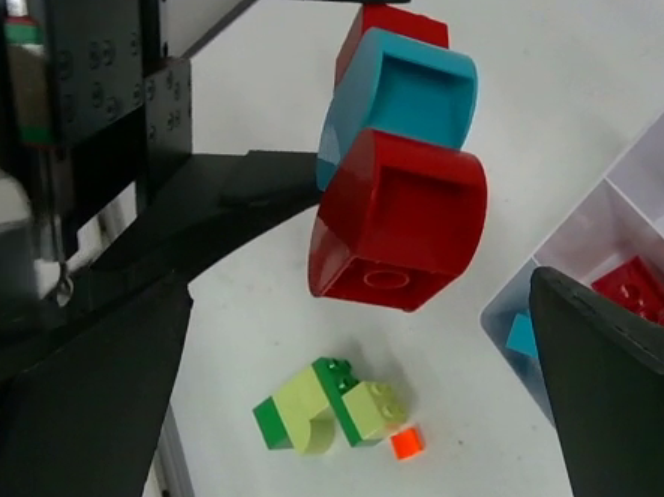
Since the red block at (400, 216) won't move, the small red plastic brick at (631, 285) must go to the left in the image to meet it.
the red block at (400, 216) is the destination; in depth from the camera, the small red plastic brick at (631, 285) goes closer
